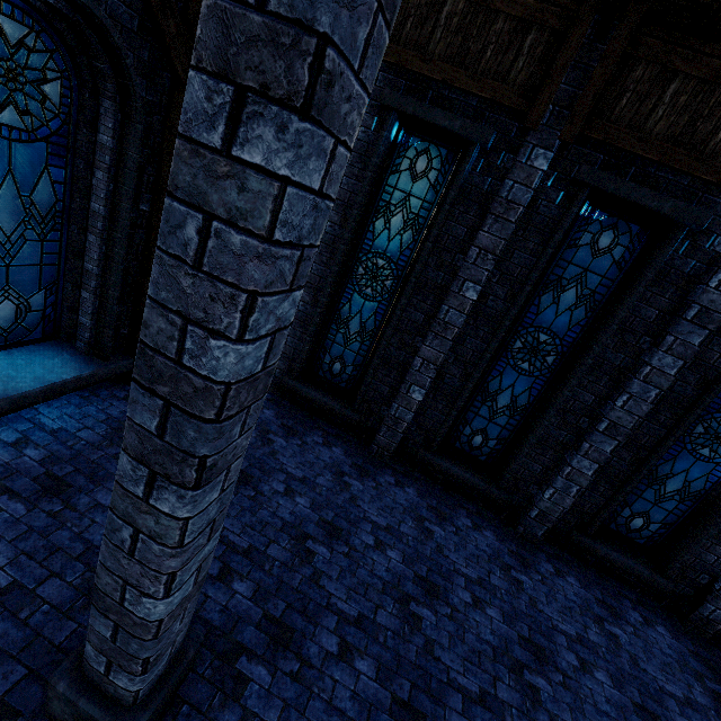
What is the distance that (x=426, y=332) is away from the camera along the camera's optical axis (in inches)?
246

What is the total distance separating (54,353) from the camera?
5.01 m

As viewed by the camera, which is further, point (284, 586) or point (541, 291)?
point (541, 291)

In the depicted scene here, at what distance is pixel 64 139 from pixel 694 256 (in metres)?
8.10

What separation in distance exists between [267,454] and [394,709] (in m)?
3.53

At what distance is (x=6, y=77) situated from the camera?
3.50 metres

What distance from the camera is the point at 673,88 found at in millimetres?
4359

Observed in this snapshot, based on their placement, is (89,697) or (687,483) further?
(687,483)

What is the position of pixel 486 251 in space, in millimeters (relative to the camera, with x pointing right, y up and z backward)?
(1882, 1629, -5402)

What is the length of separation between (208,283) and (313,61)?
793mm

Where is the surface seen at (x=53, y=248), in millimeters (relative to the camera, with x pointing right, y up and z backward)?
(-3925, 1433, -4609)

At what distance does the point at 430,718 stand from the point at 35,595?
3850mm

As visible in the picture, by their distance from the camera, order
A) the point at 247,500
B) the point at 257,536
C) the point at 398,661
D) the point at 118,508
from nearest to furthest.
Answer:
the point at 118,508 < the point at 398,661 < the point at 257,536 < the point at 247,500

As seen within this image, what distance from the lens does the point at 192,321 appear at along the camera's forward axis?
4.67 ft

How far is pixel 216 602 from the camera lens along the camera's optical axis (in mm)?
3693

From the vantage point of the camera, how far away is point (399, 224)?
6133 millimetres

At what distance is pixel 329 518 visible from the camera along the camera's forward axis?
5199 mm

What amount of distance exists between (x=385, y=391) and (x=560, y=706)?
15.3 feet

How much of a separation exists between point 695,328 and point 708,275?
2.37 ft

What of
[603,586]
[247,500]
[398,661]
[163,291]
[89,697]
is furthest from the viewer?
[603,586]

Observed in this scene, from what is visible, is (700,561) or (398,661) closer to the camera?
(398,661)

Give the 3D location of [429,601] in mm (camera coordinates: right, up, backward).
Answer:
(895, -3107, -4656)

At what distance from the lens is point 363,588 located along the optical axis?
445 cm
